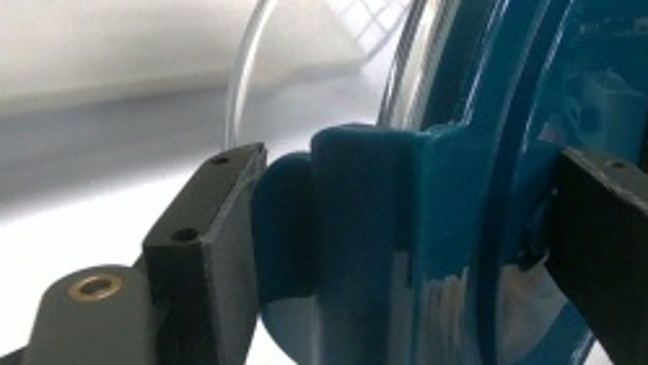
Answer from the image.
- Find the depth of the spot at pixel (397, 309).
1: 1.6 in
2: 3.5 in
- 2
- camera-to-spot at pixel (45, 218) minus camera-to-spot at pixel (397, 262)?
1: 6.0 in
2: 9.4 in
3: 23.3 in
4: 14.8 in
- 1
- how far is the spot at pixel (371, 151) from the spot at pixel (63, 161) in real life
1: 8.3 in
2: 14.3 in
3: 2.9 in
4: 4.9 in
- 1
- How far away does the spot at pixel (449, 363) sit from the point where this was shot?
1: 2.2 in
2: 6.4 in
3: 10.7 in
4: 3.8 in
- 4
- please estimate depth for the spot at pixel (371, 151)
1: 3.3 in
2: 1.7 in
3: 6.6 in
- 1
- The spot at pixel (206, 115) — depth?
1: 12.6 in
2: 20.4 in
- 1
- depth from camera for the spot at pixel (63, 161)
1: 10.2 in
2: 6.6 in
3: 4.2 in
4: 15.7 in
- 1
